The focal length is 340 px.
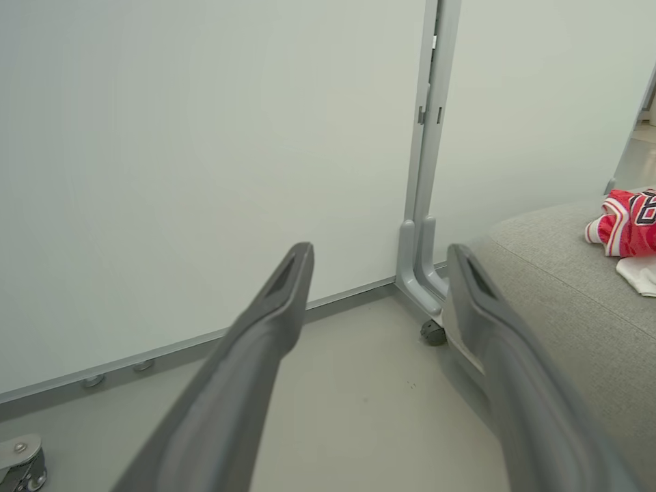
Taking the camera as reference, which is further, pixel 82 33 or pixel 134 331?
pixel 134 331

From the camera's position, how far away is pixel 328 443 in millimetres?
555

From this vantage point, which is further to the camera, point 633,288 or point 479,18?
point 479,18

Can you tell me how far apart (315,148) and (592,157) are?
96.9 cm

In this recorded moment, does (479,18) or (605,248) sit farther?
(479,18)

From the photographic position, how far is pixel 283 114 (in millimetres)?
548

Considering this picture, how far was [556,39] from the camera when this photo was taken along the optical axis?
70.4 cm

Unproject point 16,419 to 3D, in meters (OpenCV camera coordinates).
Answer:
(-0.519, 0.291, 0.598)

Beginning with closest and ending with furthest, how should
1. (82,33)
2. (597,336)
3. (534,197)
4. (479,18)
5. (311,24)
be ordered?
1. (597,336)
2. (82,33)
3. (311,24)
4. (479,18)
5. (534,197)

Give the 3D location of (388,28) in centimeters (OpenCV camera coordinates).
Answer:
(10.2, -37.2, 54.9)

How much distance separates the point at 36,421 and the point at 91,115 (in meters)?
0.517

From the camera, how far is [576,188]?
40.24 inches

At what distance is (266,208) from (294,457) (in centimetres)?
40.9

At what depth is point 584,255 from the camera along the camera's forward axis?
423mm

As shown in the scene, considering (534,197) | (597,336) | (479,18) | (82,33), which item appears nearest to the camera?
(597,336)

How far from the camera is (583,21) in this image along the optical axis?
2.324 feet

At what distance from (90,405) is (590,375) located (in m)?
0.777

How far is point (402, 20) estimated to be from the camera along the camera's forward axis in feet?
1.808

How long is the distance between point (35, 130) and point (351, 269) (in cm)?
56.2

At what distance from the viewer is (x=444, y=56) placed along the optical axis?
0.617m

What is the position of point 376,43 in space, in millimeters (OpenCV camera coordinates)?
(83, -346, 554)

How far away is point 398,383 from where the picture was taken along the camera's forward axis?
648 mm

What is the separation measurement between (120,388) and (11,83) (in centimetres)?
50.9
